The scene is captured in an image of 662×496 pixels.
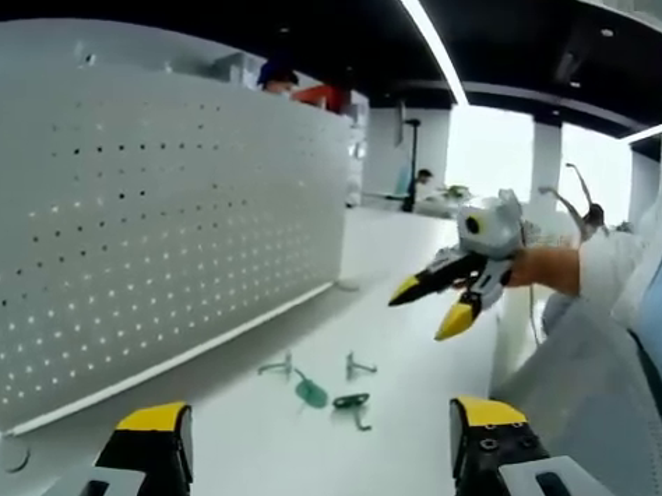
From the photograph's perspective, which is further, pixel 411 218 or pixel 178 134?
pixel 411 218

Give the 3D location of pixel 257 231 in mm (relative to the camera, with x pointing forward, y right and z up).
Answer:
(441, -111, 26)

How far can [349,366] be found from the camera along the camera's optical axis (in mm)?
375

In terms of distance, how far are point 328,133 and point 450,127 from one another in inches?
202.83

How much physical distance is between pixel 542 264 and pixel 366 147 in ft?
17.723

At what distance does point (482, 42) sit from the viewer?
269.7cm

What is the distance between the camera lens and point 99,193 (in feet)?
0.748

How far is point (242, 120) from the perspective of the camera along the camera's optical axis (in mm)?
369

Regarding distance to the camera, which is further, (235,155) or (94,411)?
(235,155)

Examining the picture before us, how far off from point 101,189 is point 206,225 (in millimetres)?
150

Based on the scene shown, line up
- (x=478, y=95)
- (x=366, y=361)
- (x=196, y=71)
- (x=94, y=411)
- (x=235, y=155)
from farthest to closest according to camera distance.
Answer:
(x=478, y=95)
(x=196, y=71)
(x=366, y=361)
(x=235, y=155)
(x=94, y=411)

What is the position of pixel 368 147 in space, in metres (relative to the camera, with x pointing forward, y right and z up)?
(5.362, 0.707, 1.902)

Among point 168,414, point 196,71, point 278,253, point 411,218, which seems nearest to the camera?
point 168,414

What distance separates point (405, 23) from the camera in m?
2.626

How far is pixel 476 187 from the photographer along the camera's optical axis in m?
4.661

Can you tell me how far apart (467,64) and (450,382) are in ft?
15.022

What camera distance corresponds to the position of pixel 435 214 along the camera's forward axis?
10.597 ft

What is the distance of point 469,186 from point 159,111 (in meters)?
5.268

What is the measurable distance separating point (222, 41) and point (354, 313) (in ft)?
11.404

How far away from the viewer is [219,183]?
0.363 meters

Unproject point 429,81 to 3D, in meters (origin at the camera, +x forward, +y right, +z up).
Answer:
(4.175, 1.648, 2.765)

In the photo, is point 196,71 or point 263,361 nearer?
point 263,361

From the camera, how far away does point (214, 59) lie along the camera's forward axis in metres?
2.642
